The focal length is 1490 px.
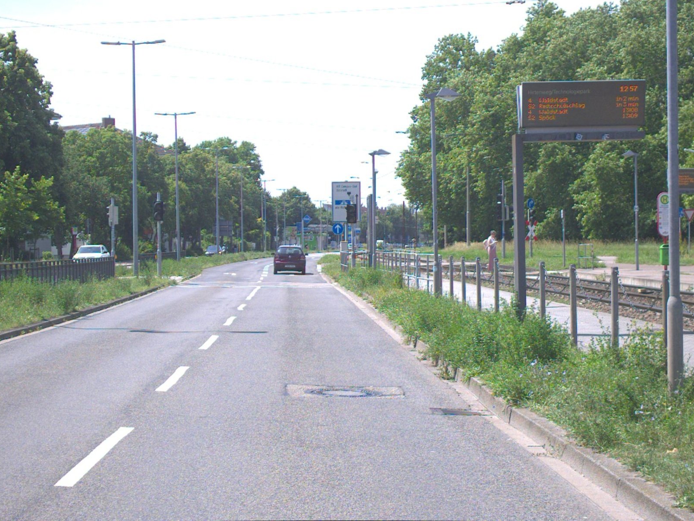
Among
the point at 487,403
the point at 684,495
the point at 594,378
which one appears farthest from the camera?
the point at 487,403

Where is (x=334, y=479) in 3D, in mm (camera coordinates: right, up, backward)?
(-83, -1443, -9891)

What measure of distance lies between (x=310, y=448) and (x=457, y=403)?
382cm

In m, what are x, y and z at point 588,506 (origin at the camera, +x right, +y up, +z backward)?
(1.44, -1.45, -8.85)

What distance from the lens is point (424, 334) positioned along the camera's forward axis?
74.4 feet

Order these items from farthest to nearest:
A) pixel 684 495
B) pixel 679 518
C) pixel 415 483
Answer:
pixel 415 483 → pixel 684 495 → pixel 679 518

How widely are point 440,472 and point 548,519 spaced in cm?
184

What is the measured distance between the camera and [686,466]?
909cm

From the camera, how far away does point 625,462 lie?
31.7ft

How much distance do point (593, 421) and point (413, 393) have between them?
4.54 metres

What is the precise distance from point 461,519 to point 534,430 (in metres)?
3.87

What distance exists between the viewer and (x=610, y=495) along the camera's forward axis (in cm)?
913

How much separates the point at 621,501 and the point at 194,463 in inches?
124

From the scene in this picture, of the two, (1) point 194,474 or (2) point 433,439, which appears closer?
(1) point 194,474

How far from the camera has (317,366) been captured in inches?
764

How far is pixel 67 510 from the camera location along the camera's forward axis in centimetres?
855

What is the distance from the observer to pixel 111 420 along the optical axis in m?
13.2

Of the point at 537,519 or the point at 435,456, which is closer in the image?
the point at 537,519

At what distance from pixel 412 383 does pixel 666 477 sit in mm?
8313

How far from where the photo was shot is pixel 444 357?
1871 centimetres

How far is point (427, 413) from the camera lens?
46.2 ft

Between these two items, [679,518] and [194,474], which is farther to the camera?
[194,474]

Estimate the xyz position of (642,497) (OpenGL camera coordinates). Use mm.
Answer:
(1689, -1342, -8507)
